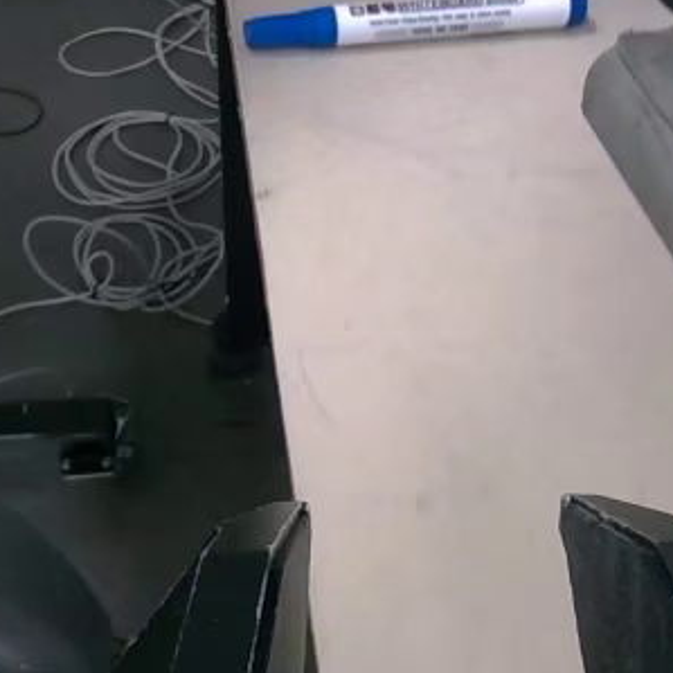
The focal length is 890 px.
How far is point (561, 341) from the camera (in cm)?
22.6
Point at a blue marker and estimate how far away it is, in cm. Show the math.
Position in the image: (516, 10)
Edges: (244, 32), (585, 5)
Span in pixels = √((585 − 244)² + (32 − 5)²) = 342 px
Real span ≈ 11.0 cm
Distance from the camera = focal length × real span / span in pixels = 890 × 11.0 / 342 = 28.6 cm
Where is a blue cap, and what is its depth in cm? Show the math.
Position in the image: (311, 28)
Edges: (244, 31), (336, 26)
Span in pixels = √((336 − 244)² + (31 − 26)²) = 92 px
Real span ≈ 2.8 cm
Distance from the camera = focal length × real span / span in pixels = 890 × 2.8 / 92 = 27.1 cm
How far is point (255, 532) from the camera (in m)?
0.084
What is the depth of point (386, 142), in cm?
25.7
